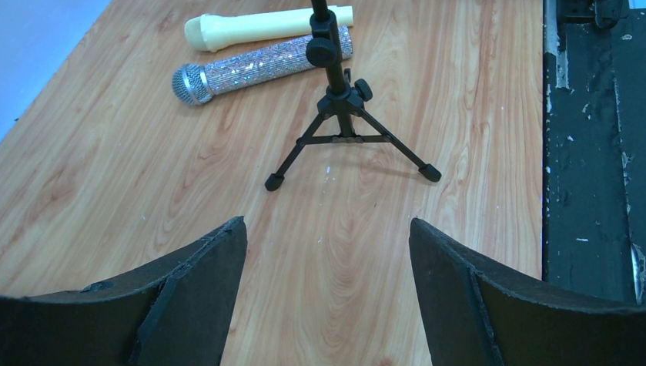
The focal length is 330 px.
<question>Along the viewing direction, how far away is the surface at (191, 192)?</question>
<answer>38.6 centimetres</answer>
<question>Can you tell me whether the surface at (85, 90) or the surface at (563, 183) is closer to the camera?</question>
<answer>the surface at (563, 183)</answer>
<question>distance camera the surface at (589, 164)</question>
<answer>30.8 centimetres</answer>
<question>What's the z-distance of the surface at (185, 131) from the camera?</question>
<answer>43.1 centimetres</answer>
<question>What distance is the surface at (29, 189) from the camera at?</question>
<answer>43.6 centimetres</answer>
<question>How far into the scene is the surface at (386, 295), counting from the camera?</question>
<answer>29.4 centimetres</answer>
